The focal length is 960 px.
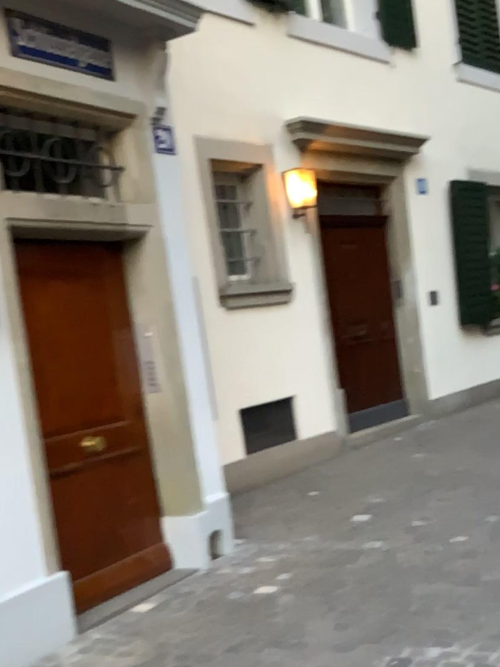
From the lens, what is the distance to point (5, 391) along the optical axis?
4.21 metres

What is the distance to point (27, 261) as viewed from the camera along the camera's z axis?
15.5ft

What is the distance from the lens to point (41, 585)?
4213 millimetres

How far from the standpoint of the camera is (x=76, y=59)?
484 centimetres

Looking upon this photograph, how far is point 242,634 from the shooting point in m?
4.05

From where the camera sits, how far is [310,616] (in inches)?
164

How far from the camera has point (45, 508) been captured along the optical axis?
14.7 ft
